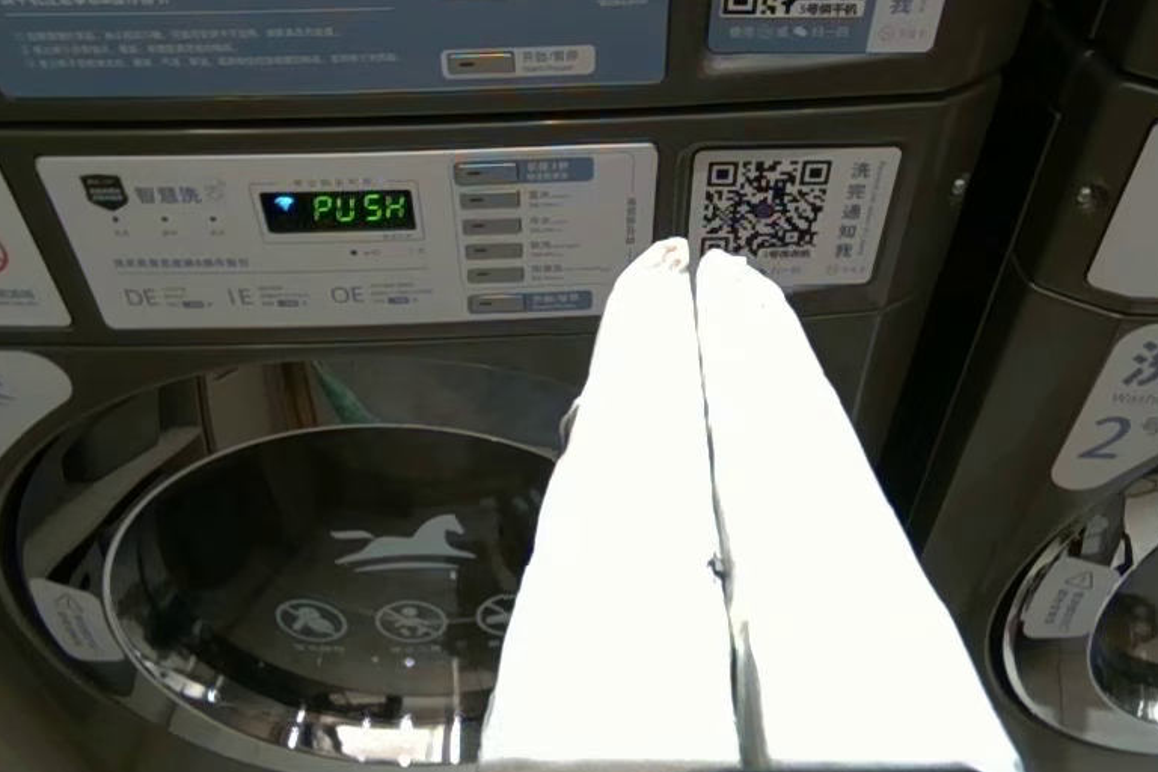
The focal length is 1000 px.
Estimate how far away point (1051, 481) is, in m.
0.669
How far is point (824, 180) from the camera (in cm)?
49.2
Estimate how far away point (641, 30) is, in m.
0.419
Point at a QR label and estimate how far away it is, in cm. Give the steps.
Pixel: (789, 213)
Edges: (688, 221), (885, 218)
Span in the image = √((885 - 688)² + (221 - 218)²) = 197 px
Real span ≈ 10.2 cm
Distance from the camera = focal length × real span / span in the image = 1000 × 10.2 / 197 = 51.8 cm
